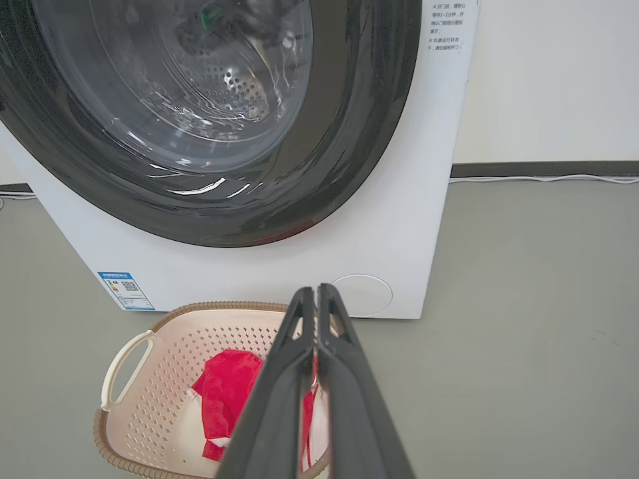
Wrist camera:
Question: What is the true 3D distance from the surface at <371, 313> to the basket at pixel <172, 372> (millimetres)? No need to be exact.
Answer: ~368mm

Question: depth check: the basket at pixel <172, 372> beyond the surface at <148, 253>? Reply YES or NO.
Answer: NO

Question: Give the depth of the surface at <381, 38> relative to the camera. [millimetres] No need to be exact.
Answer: ~325mm

